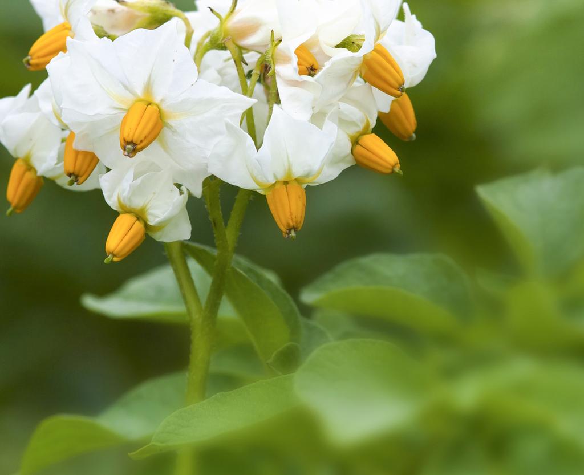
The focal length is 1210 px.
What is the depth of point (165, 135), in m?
0.184
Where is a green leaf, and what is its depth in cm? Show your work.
Pixel: (395, 290)
Opposite edges: (304, 288), (467, 293)
Size in pixels = √((467 - 304)² + (293 - 288)²) = 163 px
True size ≈ 2.9 cm
Distance from the camera = focal length · true size / size in pixels = 1210 · 2.9 / 163 = 21.5 cm
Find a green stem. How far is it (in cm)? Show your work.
Pixel: (195, 322)
Opposite edges: (178, 241), (201, 399)
Size in pixels = √((201 - 178)² + (399 - 241)²) = 160 px
True size ≈ 2.5 cm
Distance from the camera = focal length · true size / size in pixels = 1210 · 2.5 / 160 = 18.9 cm
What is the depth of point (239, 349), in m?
0.230
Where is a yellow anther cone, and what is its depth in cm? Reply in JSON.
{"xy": [288, 207], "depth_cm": 18.1}
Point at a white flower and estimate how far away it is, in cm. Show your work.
Pixel: (151, 86)
Opposite edges: (55, 61), (223, 135)
Size in pixels = √((223 - 55)² + (135 - 61)²) = 184 px
True size ≈ 2.7 cm
Distance from the camera = focal length · true size / size in pixels = 1210 · 2.7 / 184 = 17.8 cm
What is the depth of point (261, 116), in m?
0.201
